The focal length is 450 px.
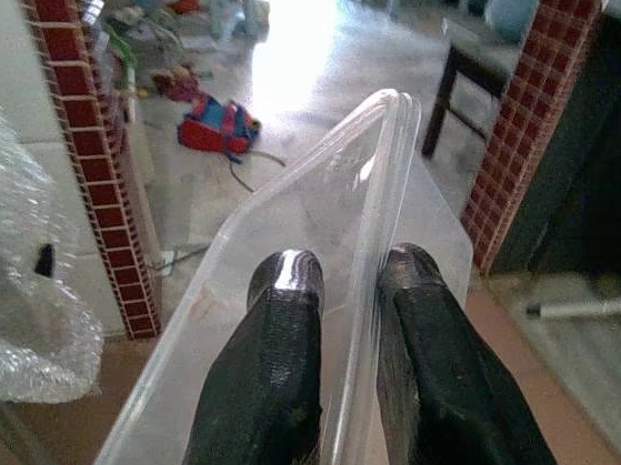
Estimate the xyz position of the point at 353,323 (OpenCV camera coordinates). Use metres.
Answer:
(0.009, 0.018, 0.091)

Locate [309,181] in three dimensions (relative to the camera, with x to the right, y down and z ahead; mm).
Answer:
(0, -17, 149)

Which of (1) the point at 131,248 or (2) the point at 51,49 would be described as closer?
(2) the point at 51,49

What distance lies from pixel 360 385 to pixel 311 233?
2.71 inches

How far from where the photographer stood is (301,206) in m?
0.15

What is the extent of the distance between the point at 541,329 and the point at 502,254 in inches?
7.80

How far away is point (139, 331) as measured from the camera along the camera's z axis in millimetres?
934

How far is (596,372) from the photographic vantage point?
0.98 m

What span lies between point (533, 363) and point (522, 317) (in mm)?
125

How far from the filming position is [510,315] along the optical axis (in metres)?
1.07

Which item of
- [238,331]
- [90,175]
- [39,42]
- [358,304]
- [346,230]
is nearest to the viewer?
[238,331]

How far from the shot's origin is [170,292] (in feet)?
3.42

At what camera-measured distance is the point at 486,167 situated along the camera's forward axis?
111.4 cm

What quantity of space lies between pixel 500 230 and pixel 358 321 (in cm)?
110.4

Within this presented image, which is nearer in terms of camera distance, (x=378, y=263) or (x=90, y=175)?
(x=378, y=263)

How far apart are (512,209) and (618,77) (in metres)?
0.33

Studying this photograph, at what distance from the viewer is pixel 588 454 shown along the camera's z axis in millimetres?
849

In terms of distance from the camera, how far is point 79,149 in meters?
0.67

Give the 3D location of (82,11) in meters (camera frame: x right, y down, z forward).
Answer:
(-0.285, -0.276, 0.565)

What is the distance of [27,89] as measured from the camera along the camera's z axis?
0.61 metres

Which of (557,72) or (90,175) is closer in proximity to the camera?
(90,175)

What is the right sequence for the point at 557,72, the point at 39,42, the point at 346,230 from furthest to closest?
the point at 557,72 → the point at 39,42 → the point at 346,230

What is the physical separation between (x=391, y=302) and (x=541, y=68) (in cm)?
101.6
